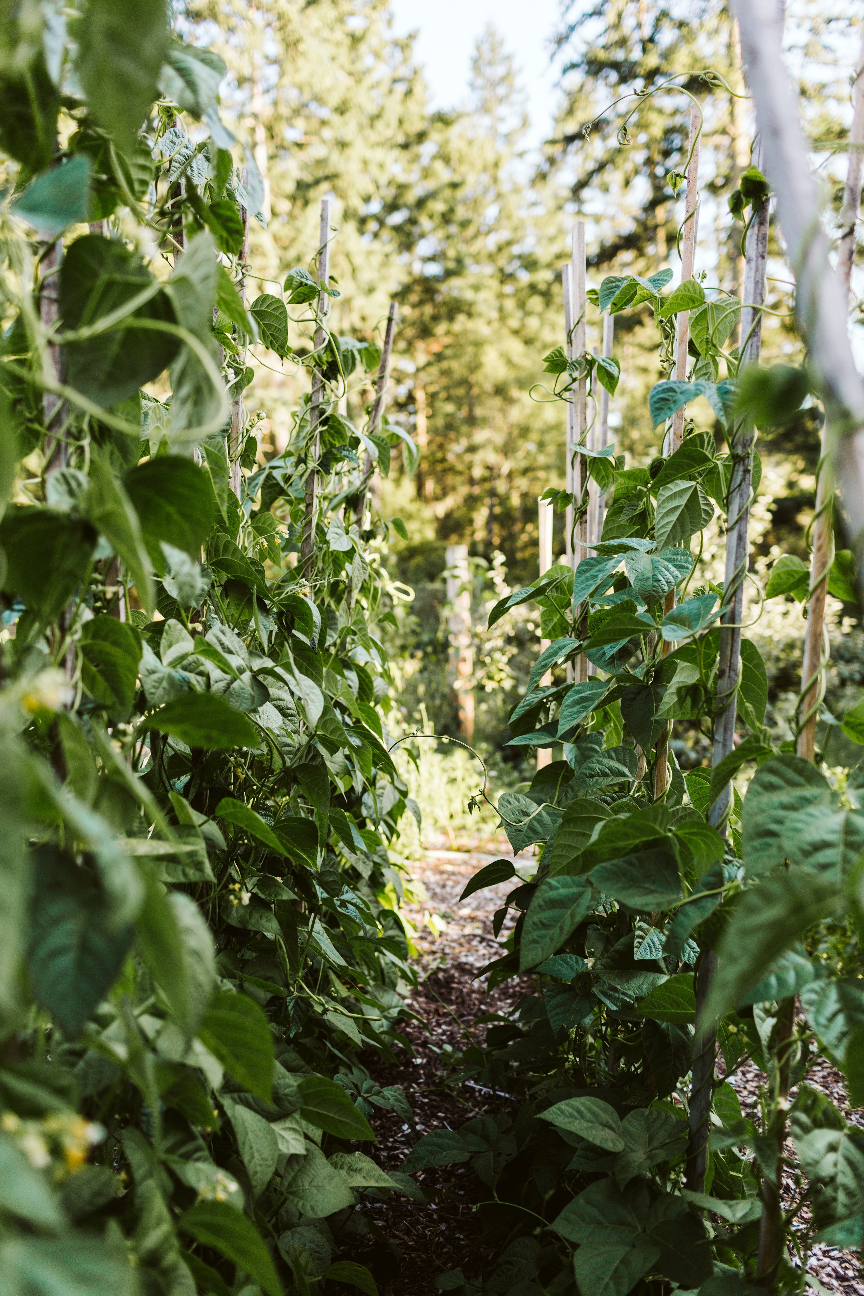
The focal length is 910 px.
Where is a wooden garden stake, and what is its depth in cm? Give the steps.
Position in the image: (725, 660)
Edges: (695, 1189), (757, 154)
Size in pixels = √((757 - 695)² + (1189 - 154)²) = 1037 px
Actual size ≈ 170.0 cm
Depth = focal length · actual size / size in pixels = 910 · 170.0 / 1037 = 149.2 cm
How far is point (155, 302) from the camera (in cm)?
104.1
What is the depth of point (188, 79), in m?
1.118
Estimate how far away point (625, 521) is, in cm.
206.3
